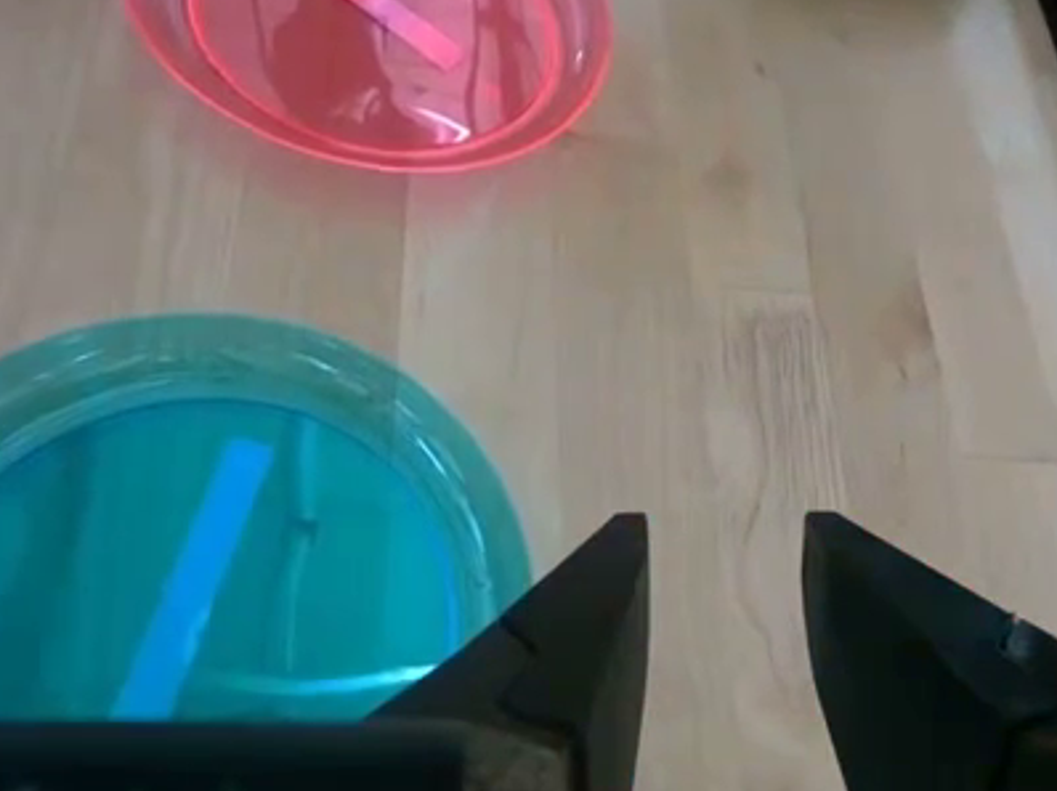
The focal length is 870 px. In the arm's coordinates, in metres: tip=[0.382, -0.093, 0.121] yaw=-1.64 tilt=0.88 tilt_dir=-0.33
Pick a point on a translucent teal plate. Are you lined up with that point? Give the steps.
Translucent teal plate: pixel (176, 526)
Where the gripper would land if lowered straight down: (526, 701)
Gap right in the image ≈ -0.090 m
Gap up in the image ≈ 0.037 m
Image right, in the arm's axes = (cos(yaw), sin(yaw)) = (cos(-1.64), sin(-1.64)) = (-0.069, -0.998)
Image up, in the arm's axes = (-sin(yaw), cos(yaw)) = (0.998, -0.069)
Move = gap right × image right + gap up × image up = -0.090 × (-0.069, -0.998) + 0.037 × (0.998, -0.069) = (0.043, 0.087) m
New position = tip + move = (0.382, -0.093) + (0.043, 0.087) = (0.425, -0.006) m
Distance to move = √(0.043² + 0.087²) = 0.097 m
Lined up (within 0.02 m)? 0.097 ≥ 0.02, so no
